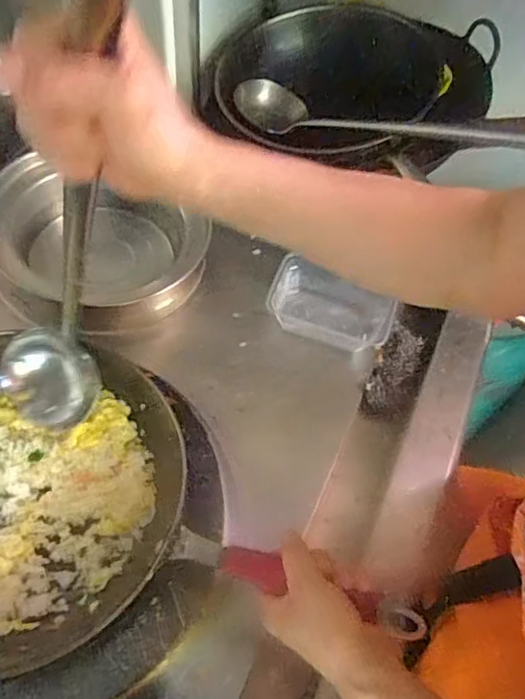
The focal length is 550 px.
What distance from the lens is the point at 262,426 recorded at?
724 mm

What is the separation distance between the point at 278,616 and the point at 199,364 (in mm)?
403

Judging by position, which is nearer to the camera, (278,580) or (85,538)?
(278,580)

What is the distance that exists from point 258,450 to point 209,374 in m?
0.124

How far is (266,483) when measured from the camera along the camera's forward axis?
69.8 centimetres

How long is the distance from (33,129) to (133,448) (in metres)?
0.369

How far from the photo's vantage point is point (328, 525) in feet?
2.067

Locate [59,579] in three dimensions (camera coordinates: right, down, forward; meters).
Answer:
(-0.195, 0.221, 0.502)

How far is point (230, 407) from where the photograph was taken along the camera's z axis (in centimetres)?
72.8

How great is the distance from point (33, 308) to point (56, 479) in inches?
10.15

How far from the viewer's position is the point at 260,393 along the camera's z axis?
0.742m

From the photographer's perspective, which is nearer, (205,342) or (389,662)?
(389,662)

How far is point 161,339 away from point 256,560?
0.391 metres

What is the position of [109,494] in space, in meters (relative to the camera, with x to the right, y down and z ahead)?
(-0.157, 0.150, 0.544)

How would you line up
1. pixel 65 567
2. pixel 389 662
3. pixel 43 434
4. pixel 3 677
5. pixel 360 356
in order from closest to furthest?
pixel 389 662, pixel 3 677, pixel 65 567, pixel 43 434, pixel 360 356

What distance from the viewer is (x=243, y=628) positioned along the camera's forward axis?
21.75 inches

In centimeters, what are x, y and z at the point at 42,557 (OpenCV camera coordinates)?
(-21.4, 20.3, 51.1)

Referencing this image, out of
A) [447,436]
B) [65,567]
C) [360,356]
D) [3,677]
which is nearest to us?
[3,677]

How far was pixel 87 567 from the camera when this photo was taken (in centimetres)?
51.0

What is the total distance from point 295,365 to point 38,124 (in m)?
0.536

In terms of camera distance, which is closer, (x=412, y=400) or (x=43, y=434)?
(x=43, y=434)

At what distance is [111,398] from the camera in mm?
586

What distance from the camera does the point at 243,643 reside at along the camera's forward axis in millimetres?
544
